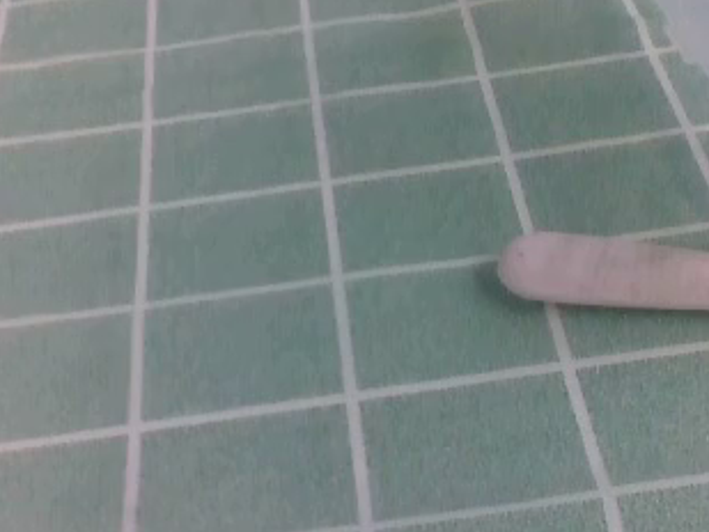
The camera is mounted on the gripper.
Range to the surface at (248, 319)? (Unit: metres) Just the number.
0.324
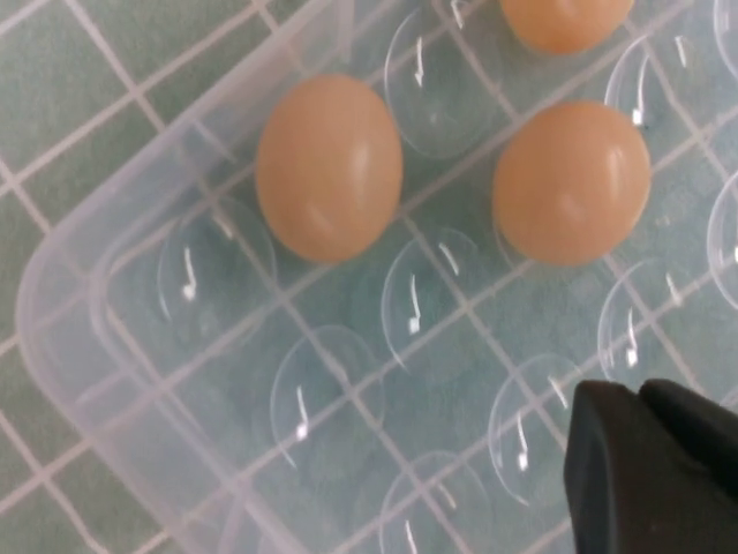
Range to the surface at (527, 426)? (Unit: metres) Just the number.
0.231
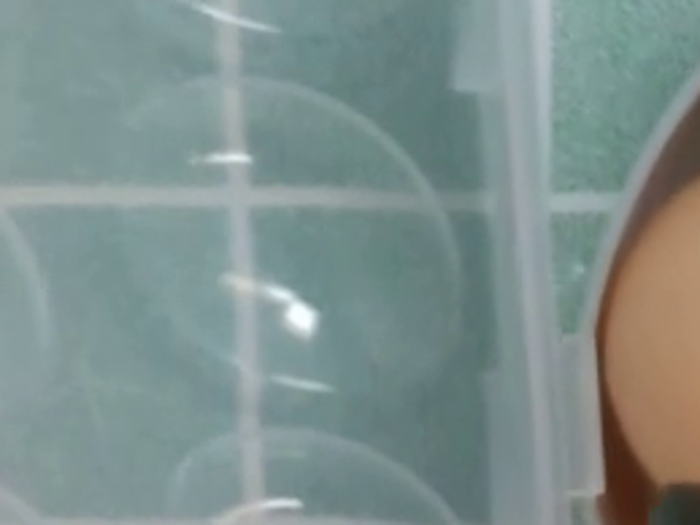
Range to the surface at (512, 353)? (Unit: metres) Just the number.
0.212
